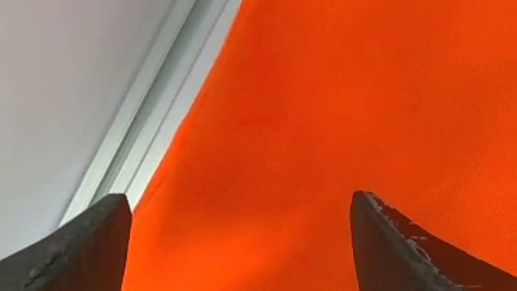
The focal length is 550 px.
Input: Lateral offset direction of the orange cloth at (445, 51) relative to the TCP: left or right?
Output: right
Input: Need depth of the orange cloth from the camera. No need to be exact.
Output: approx. 19 centimetres
